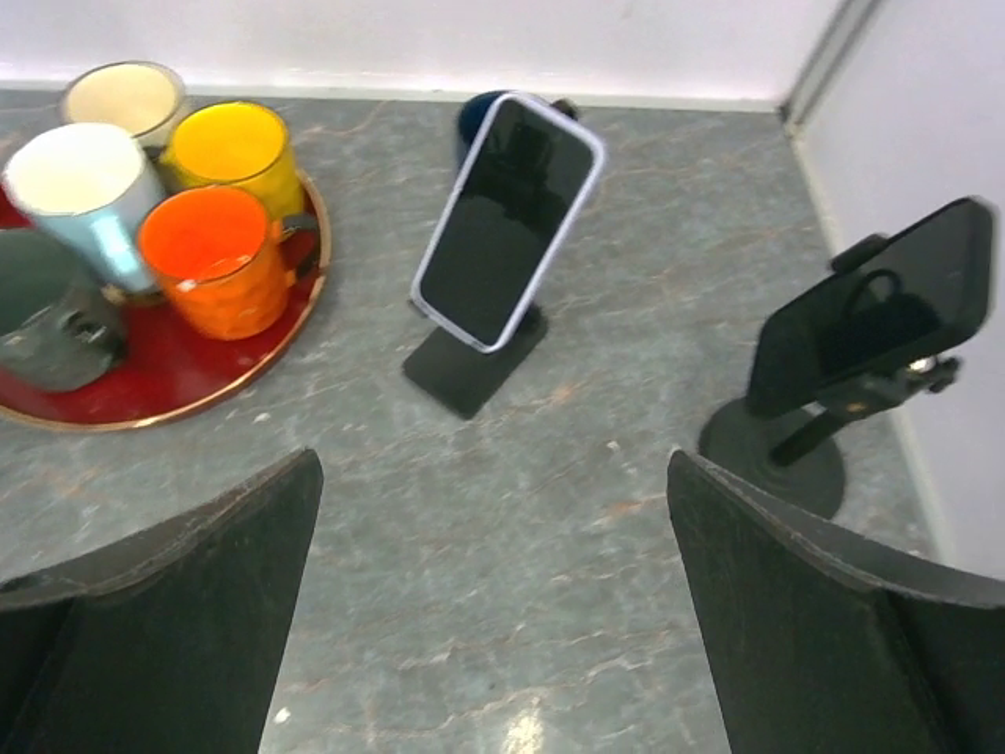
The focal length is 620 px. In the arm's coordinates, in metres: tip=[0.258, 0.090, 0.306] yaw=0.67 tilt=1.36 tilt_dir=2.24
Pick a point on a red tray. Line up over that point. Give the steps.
Red tray: pixel (176, 373)
Where the gripper would land: (477, 619)
Error right in the picture ≈ -0.234 m
Error up in the picture ≈ 0.174 m
Picture right, in the arm's axes = (cos(yaw), sin(yaw)) = (cos(0.67), sin(0.67)) = (0.784, 0.621)
Picture up, in the arm's axes = (-sin(yaw), cos(yaw)) = (-0.621, 0.784)
Move = error right × picture right + error up × picture up = -0.234 × (0.784, 0.621) + 0.174 × (-0.621, 0.784) = (-0.292, -0.009) m
Goal = tip + move = (0.258, 0.090) + (-0.292, -0.009) = (-0.034, 0.081) m
Length of the move = √((-0.292)² + (-0.009)²) = 0.292 m
Already lined up (within 0.02 m)? 0.292 ≥ 0.02, so no
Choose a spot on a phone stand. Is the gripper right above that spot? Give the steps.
Phone stand: pixel (459, 376)
Where the gripper would land: (477, 619)
Error right in the picture ≈ -0.017 m
Error up in the picture ≈ 0.178 m
Picture right, in the arm's axes = (cos(yaw), sin(yaw)) = (cos(0.67), sin(0.67)) = (0.784, 0.621)
Picture up, in the arm's axes = (-sin(yaw), cos(yaw)) = (-0.621, 0.784)
Move = error right × picture right + error up × picture up = -0.017 × (0.784, 0.621) + 0.178 × (-0.621, 0.784) = (-0.124, 0.129) m
Goal = tip + move = (0.258, 0.090) + (-0.124, 0.129) = (0.134, 0.219) m
Length of the move = √((-0.124)² + 0.129²) = 0.179 m
Lined up (within 0.02 m)? 0.179 ≥ 0.02, so no
